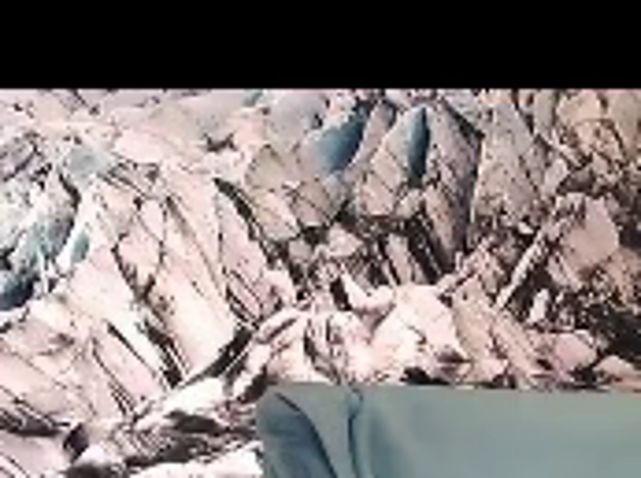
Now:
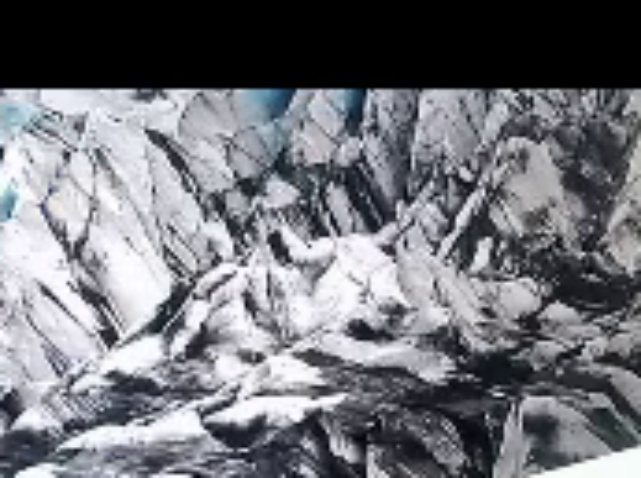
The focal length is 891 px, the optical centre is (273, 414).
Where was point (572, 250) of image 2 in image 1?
[628, 305]
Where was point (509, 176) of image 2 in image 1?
[567, 230]
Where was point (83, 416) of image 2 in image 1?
[145, 453]
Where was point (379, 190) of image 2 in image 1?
[439, 242]
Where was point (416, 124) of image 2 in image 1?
[476, 179]
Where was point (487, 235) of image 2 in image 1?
[543, 287]
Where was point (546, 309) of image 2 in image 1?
[602, 362]
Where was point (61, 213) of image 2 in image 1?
[131, 256]
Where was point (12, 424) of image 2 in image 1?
[78, 458]
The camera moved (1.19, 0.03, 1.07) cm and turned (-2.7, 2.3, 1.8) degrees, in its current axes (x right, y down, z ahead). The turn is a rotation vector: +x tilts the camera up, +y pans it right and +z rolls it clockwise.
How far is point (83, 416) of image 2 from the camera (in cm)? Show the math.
In image 1: (145, 453)
Lens distortion: small
Corrected for the turn = (145, 453) rotated by (2.7, -2.3, -1.8) degrees = (109, 416)
Shift in x = 109 - 83 = 26 px
Pixels from centre = 109 - 273 = -164 px
Depth = (focal length × move right - pixels from centre × move ahead) / shift = (891 × 1.19 - (-164) × 1.07) / 26 = (1060.29 - (-175.48)) / 26 = 1235.77 / 26 = 47.5 cm
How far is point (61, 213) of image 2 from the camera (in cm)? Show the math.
In image 1: (131, 256)
Lens distortion: small
Corrected for the turn = (131, 256) rotated by (2.7, -2.3, -1.8) degrees = (87, 216)
Shift in x = 87 - 61 = 26 px
Pixels from centre = 87 - 273 = -186 px
Depth = (focal length × move right - pixels from centre × move ahead) / shift = (891 × 1.19 - (-186) × 1.07) / 26 = (1060.29 - (-199.02)) / 26 = 1259.31 / 26 = 48.4 cm
